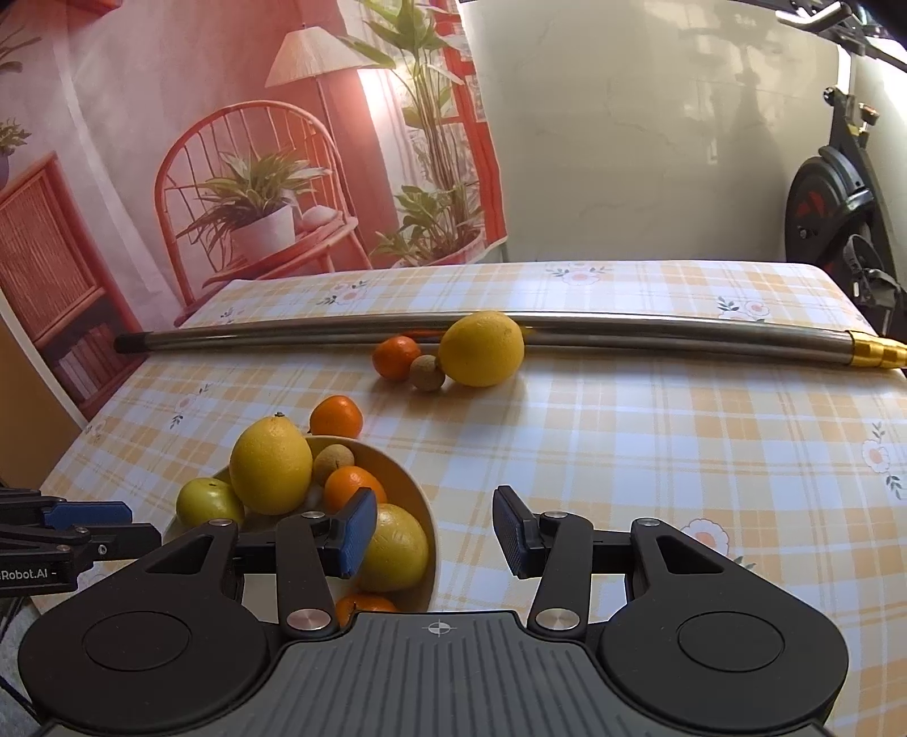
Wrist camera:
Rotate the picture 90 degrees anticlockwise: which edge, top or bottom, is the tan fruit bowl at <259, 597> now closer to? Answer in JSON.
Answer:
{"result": "bottom"}
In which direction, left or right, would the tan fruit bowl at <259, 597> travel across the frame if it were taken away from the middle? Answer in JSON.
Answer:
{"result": "left"}
